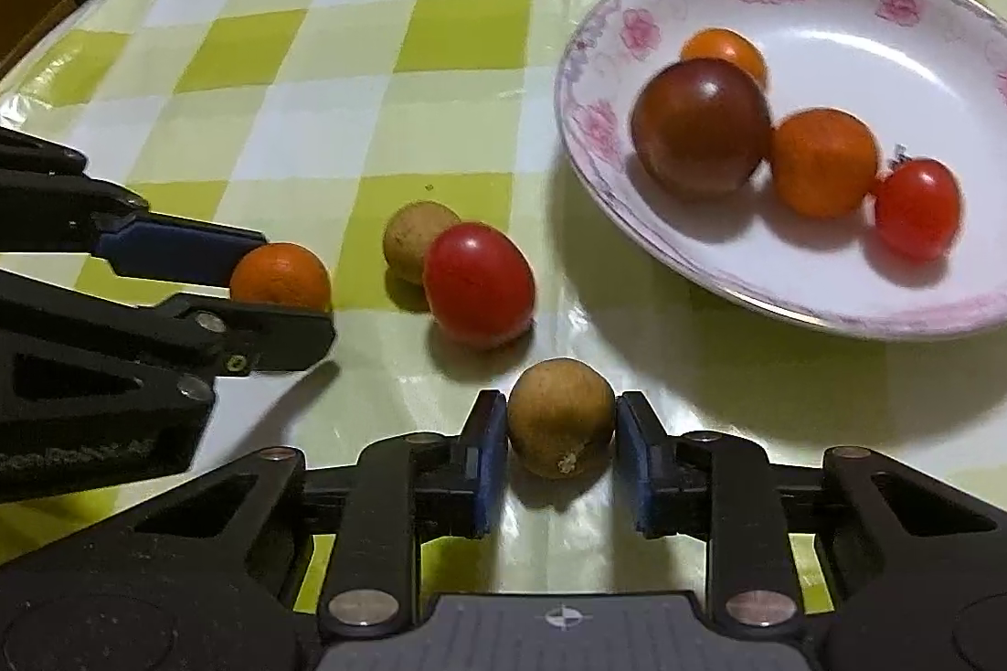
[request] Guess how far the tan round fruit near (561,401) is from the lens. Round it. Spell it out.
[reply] Thirteen centimetres
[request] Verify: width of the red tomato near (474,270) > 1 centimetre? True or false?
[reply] True
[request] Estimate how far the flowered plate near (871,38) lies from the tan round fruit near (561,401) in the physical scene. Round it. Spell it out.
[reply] Twenty centimetres
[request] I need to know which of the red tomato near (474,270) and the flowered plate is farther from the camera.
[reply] The flowered plate
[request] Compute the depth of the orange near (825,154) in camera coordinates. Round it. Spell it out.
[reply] Eighteen centimetres
